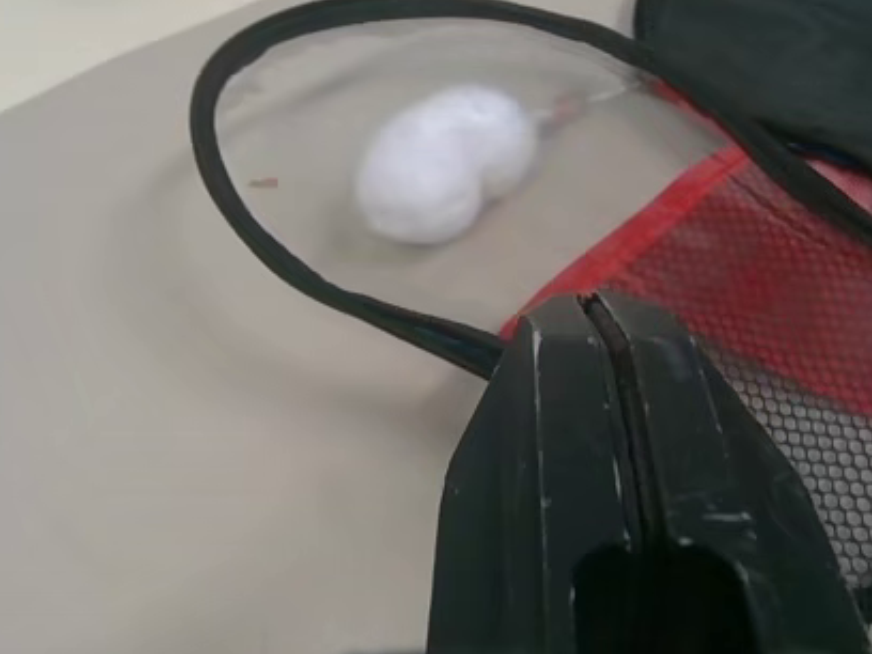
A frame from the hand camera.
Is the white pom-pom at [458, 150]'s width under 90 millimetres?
Yes
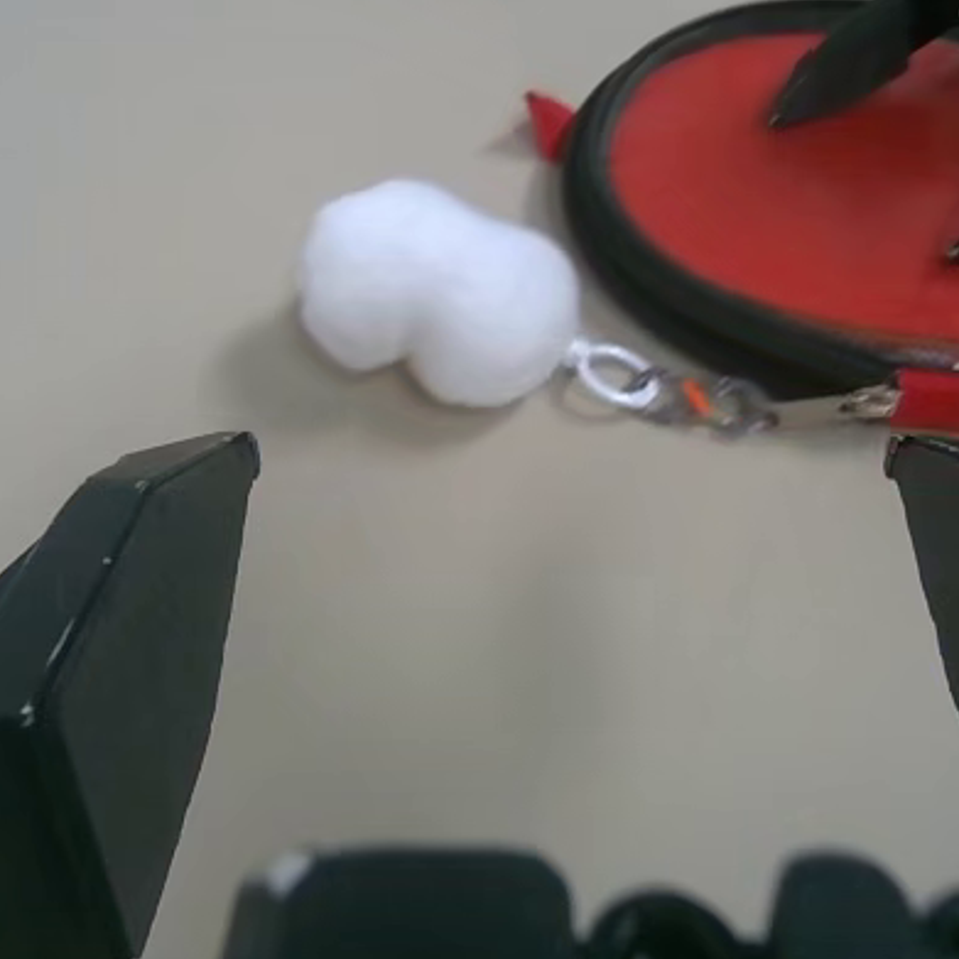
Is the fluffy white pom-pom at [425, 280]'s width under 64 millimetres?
Yes
